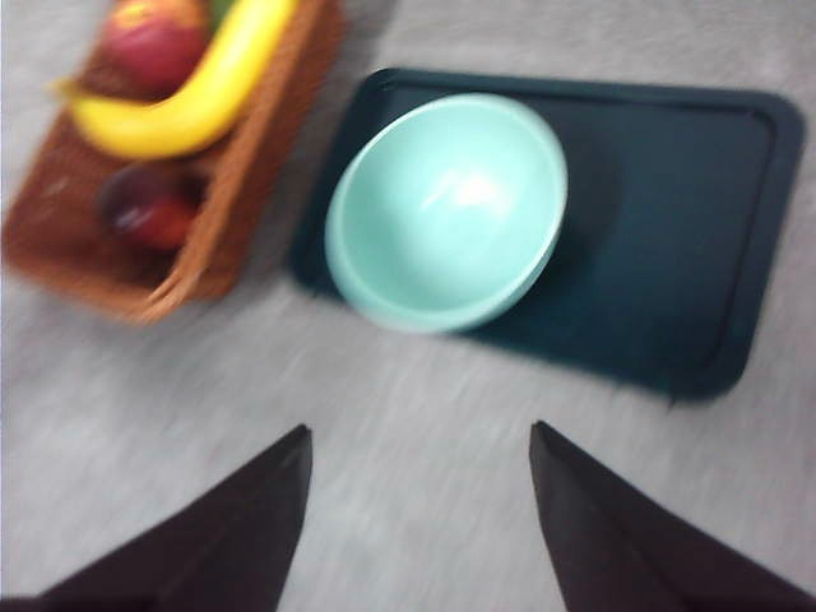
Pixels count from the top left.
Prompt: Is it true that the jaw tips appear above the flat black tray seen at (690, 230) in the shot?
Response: no

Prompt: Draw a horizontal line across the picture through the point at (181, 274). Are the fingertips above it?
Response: no

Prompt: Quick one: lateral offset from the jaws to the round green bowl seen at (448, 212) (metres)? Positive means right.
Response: 0.017

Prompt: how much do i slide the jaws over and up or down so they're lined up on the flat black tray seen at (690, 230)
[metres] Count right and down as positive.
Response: [0.136, -0.002]

